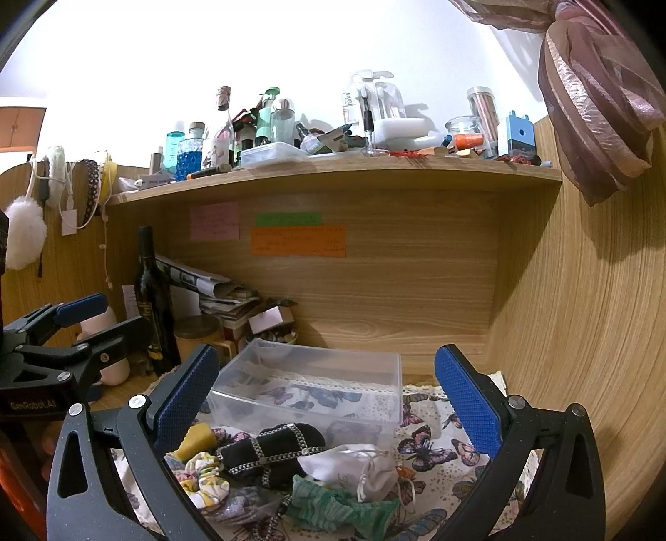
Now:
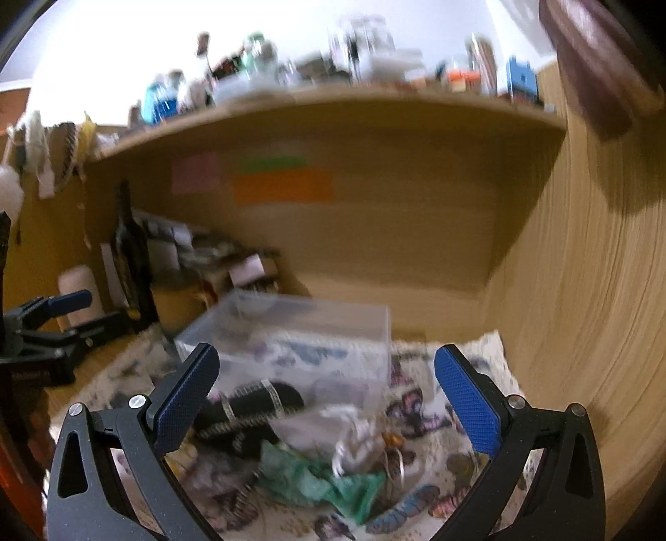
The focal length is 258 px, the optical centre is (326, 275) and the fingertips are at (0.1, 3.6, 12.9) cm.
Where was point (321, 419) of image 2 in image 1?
[343, 455]
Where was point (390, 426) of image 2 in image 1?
[402, 461]
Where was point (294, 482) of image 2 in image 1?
[320, 508]
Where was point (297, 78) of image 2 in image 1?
[316, 142]
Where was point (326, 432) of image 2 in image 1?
[348, 466]
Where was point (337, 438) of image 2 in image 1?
[359, 470]
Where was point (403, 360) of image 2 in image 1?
[413, 401]
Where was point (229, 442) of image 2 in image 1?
[259, 477]
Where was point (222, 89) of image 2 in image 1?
[247, 152]
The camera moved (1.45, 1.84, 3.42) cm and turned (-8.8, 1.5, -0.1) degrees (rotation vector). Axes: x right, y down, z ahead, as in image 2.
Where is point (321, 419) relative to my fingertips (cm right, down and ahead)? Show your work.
Match in image 1: (343, 455)
Lens distortion: too large to triangulate
Depth: about 18.6 cm
Right of the camera: about -0.4 cm
Down from the camera: about 11.7 cm
From the fingertips = (right, down, depth) - fingertips = (-0.4, 11.7, 18.6) - (0.1, 3.6, 12.9) = (-0.5, 8.1, 5.7) cm
Between the fingers? no
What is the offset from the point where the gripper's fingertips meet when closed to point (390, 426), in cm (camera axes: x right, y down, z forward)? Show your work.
Match in image 1: (402, 461)
Lens distortion: too large to triangulate
Depth: about 24.9 cm
Right of the camera: about 7.3 cm
Down from the camera: about 17.1 cm
From the fingertips = (right, down, depth) - fingertips = (7.3, 17.1, 24.9) - (0.1, 3.6, 12.9) = (7.2, 13.5, 12.0) cm
Between the fingers? no
